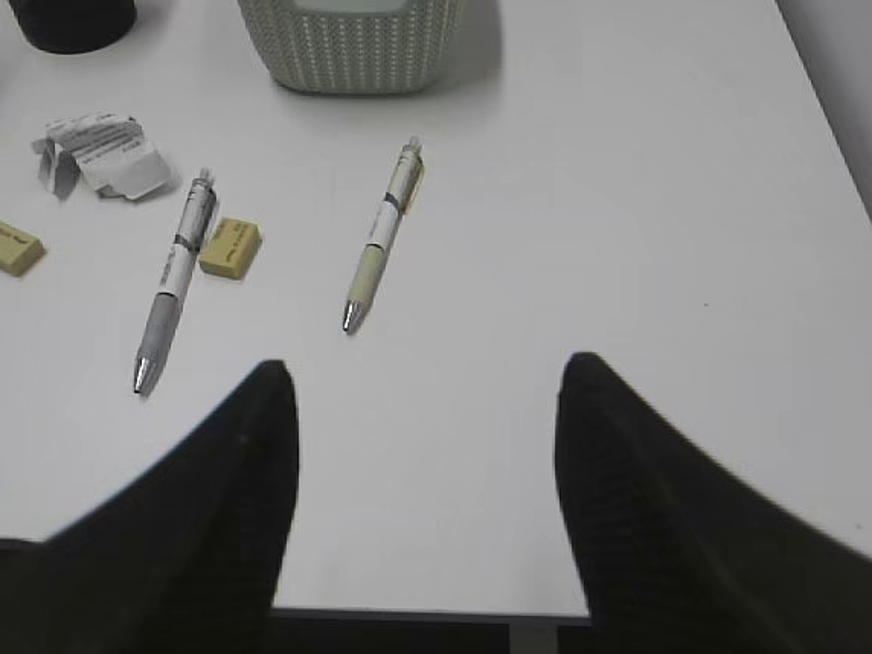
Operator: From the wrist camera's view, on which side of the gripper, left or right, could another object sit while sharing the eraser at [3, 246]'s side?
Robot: left
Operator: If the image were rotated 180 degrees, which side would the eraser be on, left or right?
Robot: right
